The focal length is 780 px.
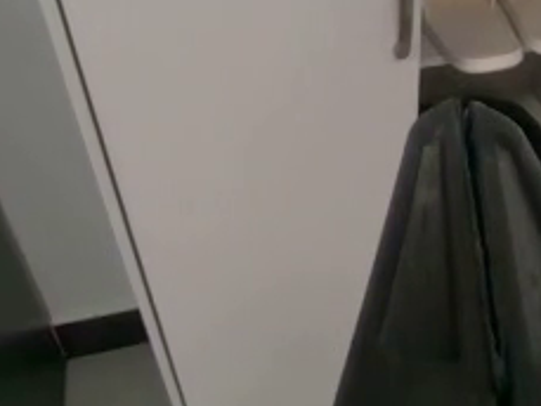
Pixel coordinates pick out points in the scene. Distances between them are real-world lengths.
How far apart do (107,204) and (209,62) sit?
14.6 centimetres

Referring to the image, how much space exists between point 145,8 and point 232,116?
11.1 centimetres

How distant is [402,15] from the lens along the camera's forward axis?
1.829 ft

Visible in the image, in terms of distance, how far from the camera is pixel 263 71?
1.904 ft

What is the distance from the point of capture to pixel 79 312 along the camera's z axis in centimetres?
114.4

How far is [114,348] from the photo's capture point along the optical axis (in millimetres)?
1194

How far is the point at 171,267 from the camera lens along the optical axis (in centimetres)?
70.7

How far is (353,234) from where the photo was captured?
0.722m

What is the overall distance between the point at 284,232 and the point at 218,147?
0.117 meters

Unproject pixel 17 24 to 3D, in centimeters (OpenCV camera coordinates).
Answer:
(-24.9, -18.1, 83.5)

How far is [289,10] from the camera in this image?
0.548 metres

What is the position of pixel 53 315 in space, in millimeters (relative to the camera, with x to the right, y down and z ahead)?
(-287, 149, 1137)

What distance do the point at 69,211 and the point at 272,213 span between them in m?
0.409

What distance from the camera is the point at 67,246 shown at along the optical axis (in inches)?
41.48

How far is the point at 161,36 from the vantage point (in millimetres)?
546

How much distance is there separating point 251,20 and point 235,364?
0.403 m

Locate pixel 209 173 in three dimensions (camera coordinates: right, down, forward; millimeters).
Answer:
(-46, -24, 638)

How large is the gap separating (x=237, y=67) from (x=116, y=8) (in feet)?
0.304
